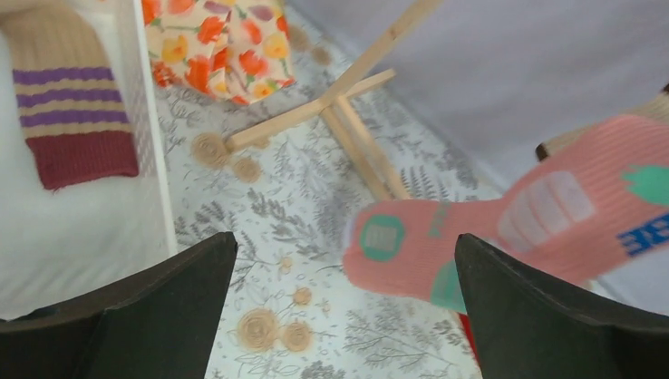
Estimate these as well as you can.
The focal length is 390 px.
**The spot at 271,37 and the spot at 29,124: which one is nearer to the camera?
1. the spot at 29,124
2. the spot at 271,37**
1. the spot at 29,124

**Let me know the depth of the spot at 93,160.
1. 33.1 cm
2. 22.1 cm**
1. 33.1 cm

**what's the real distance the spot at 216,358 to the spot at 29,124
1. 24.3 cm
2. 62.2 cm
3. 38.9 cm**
1. 24.3 cm

